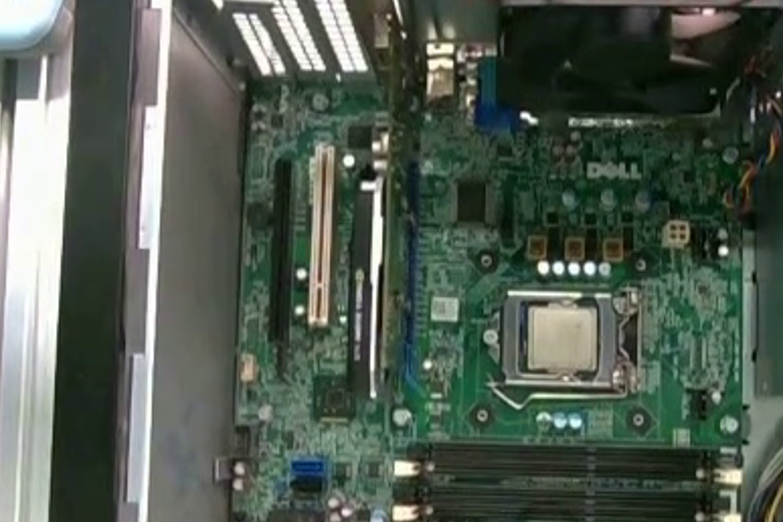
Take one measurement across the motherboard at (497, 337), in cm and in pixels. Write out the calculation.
Real span: about 24.2 cm
Edge pixels: (241, 327), (740, 347)
Span in pixels = sqrt((740 - 241)^2 + (347 - 327)^2) = 499 px
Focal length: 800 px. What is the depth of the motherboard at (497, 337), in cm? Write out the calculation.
Depth = focal length * real span / span in pixels = 800 * 24.2 / 499 = 38.8 cm
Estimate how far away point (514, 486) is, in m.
0.378
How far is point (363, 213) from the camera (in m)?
0.323
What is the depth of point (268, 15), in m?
0.324
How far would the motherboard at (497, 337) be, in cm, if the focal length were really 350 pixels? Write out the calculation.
Depth = focal length * real span / span in pixels = 350 * 24.2 / 499 = 17.0 cm
